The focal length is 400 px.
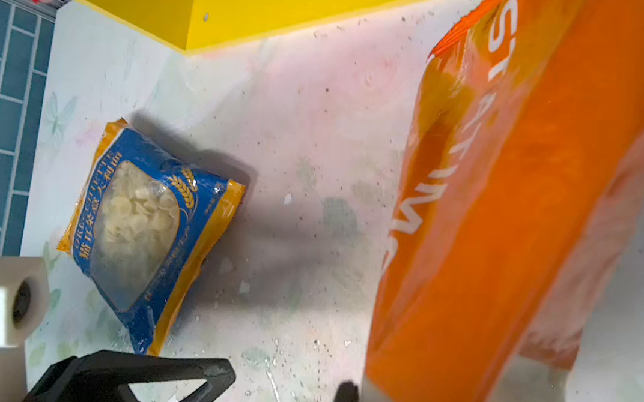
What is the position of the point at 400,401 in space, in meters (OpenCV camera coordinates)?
(0.016, 0.036, 0.079)

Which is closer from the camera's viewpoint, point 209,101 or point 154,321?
point 154,321

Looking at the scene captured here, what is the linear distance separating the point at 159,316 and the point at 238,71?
0.26m

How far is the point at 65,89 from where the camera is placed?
736mm

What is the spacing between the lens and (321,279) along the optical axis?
1.209ft

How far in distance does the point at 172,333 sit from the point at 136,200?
14.1 cm

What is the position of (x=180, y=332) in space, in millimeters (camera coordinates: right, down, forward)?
(-147, 130, 473)

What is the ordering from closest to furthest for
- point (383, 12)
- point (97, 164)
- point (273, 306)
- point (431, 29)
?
1. point (431, 29)
2. point (383, 12)
3. point (273, 306)
4. point (97, 164)

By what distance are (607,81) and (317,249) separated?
31.7 cm

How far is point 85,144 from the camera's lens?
0.66 metres

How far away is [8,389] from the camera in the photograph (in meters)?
0.21

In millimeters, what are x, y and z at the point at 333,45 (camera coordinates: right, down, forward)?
(14, -144, 393)

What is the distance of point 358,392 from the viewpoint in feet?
0.30

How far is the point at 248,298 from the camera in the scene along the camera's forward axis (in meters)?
0.42

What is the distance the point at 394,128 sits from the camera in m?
0.34

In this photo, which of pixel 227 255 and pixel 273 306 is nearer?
pixel 273 306

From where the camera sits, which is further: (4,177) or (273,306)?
(4,177)

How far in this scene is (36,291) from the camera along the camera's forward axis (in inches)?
8.12

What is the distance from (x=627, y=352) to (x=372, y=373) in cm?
22.9

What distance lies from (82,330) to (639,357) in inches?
24.40

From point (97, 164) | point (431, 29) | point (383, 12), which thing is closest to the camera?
point (431, 29)

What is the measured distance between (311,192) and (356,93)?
0.316 ft

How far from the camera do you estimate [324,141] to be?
38.5 cm
